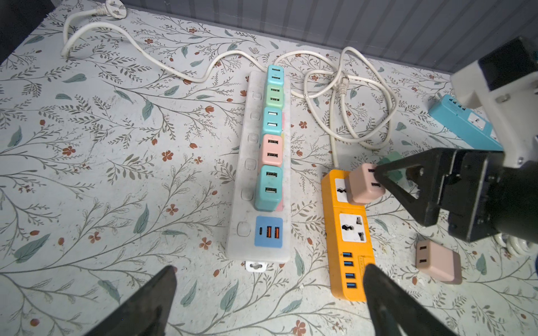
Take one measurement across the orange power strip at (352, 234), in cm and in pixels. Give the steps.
True span ≈ 5.6 cm
Endpoints: (326, 237), (369, 233)
Apparent span = sqrt((369 - 326)^2 + (237 - 233)^2) = 43 px
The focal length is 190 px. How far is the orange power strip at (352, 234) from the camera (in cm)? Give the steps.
Depth = focal length * true span / apparent span = 190 * 5.6 / 43 = 24.7 cm
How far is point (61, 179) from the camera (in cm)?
24.5
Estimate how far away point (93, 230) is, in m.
0.227
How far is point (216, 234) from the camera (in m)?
0.250
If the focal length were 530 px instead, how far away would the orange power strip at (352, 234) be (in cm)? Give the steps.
Depth = focal length * true span / apparent span = 530 * 5.6 / 43 = 69.0 cm
